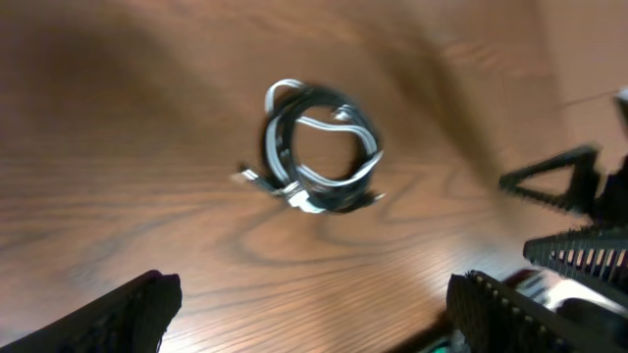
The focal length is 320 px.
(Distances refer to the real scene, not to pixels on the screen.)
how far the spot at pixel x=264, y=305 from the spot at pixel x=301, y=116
7.7in
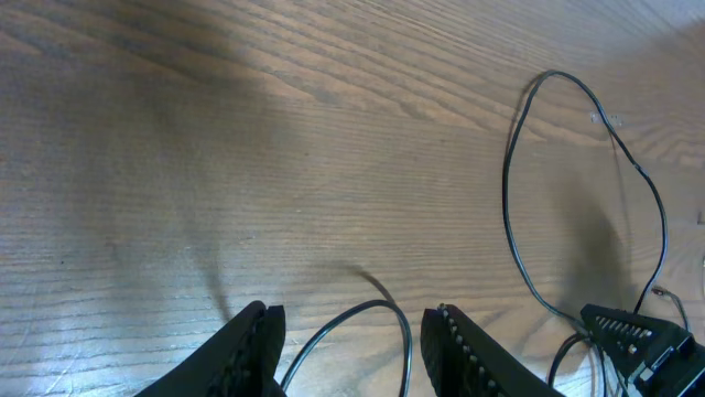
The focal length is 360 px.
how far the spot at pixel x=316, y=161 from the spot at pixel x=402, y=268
4.5in
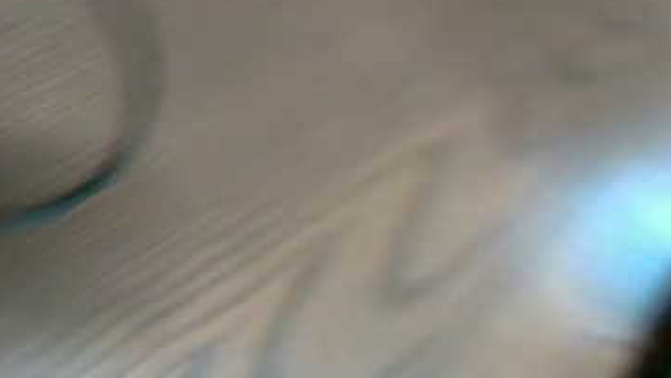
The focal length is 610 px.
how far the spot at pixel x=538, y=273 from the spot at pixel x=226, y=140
8.3in
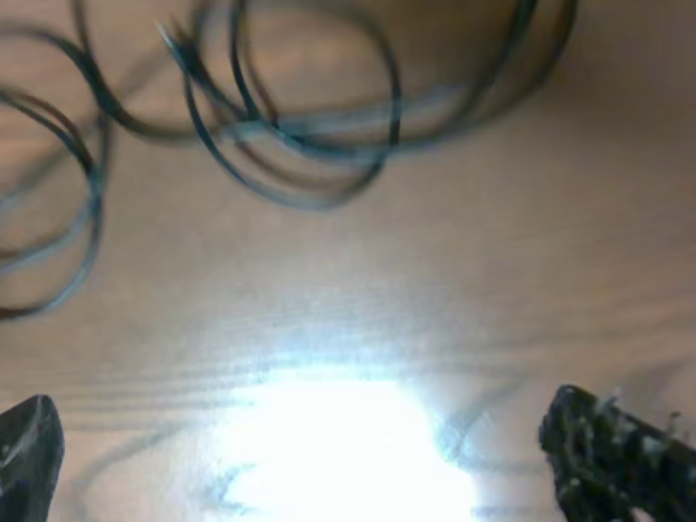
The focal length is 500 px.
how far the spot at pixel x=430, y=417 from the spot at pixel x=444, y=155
5.6in
